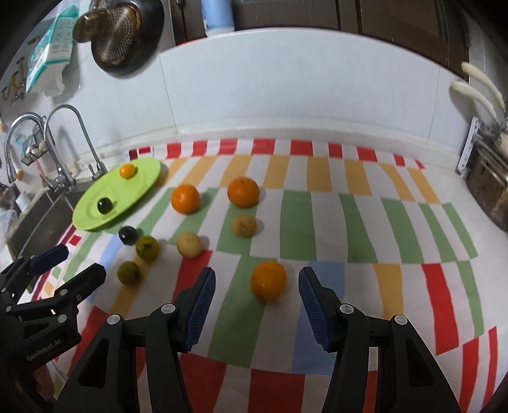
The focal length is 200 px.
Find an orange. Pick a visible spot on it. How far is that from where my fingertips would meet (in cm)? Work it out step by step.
Where the fingertips would meet: at (258, 272), depth ≈ 12.9 cm
Orange: at (269, 275), depth ≈ 15.5 cm
Forward = object depth - fingertip depth = 15.5 - 12.9 = 2.6 cm
Right of the fingertips ≈ 0.9 cm
Down from the fingertips ≈ 1.0 cm
Total distance = √(forward² + right² + down²) = √(2.6² + 0.9² + 1.0²) = 2.9 cm
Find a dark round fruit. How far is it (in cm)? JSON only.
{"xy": [127, 234], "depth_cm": 21.2}
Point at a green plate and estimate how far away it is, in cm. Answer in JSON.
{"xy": [124, 192], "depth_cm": 31.2}
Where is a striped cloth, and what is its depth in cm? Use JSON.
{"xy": [362, 215], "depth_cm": 22.5}
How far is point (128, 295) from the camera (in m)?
0.170
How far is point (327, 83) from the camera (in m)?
0.280
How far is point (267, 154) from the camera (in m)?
0.357
